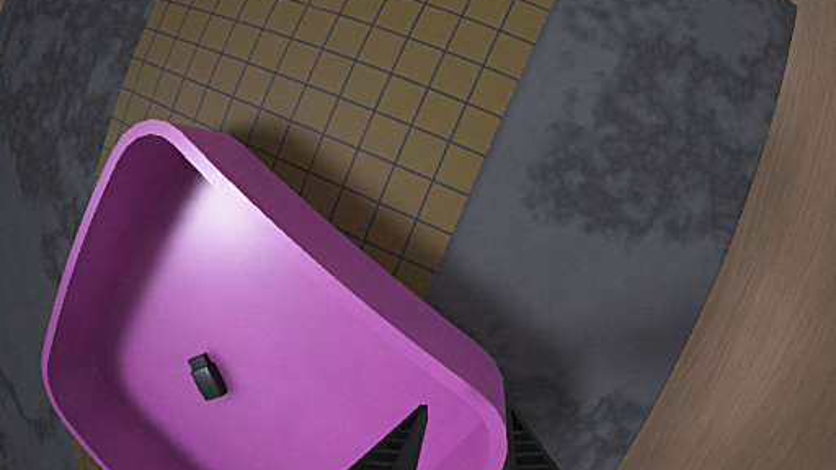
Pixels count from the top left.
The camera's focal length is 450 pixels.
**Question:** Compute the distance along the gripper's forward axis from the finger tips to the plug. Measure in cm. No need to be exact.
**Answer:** 6 centimeters or so.

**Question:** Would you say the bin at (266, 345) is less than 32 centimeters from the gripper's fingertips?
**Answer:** Yes

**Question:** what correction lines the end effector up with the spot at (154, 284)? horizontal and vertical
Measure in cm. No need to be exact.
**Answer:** The offset is 19 centimeters left and 2 centimeters up.

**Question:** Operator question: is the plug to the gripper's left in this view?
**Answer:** Yes

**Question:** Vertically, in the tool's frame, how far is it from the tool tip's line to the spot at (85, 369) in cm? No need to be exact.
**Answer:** Around 4 centimeters down, I think.

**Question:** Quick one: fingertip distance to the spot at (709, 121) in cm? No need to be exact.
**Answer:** My estimate: 18 centimeters.

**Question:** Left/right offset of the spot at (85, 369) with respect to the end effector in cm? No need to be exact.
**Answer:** Probably 27 centimeters left.

